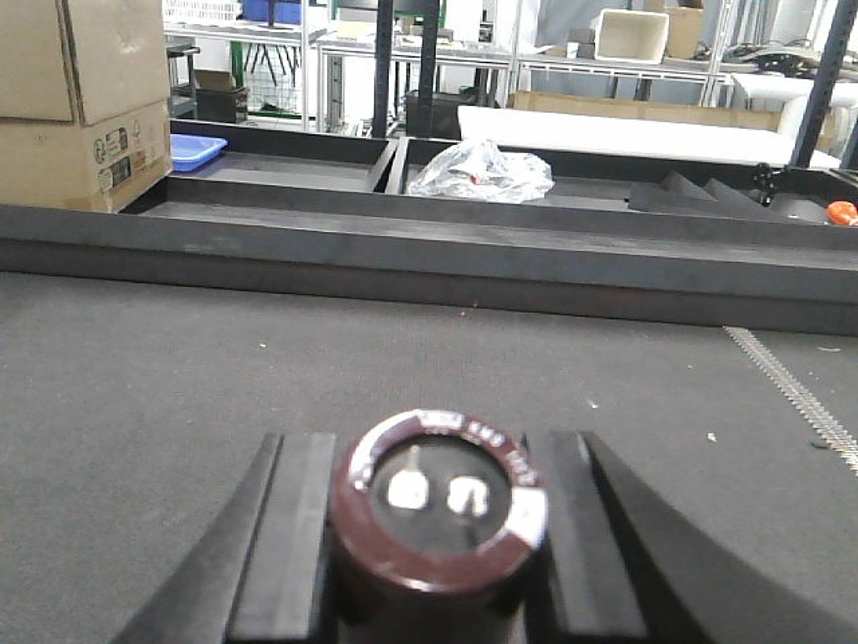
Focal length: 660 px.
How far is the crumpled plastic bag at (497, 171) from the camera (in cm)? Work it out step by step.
Actual size ≈ 27.8 cm
Endpoints: (426, 166), (551, 175)
Apparent size = √((551 − 426)² + (175 − 166)²) = 125 px
Depth = focal length × actual size ÷ apparent size = 660 × 27.8 ÷ 125 = 146.8 cm
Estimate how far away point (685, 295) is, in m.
0.73
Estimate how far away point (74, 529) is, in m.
0.41
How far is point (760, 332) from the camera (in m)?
0.74
